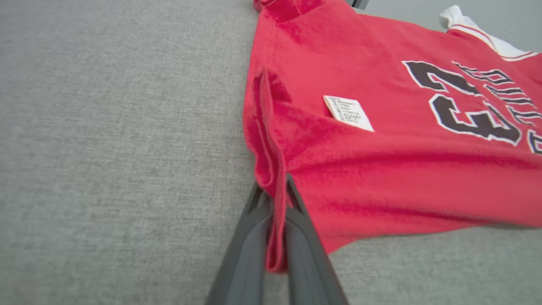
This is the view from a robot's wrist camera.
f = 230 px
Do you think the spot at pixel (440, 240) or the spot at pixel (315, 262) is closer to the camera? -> The spot at pixel (315, 262).
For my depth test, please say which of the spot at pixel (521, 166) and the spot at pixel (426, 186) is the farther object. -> The spot at pixel (521, 166).
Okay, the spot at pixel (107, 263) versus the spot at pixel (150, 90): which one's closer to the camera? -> The spot at pixel (107, 263).
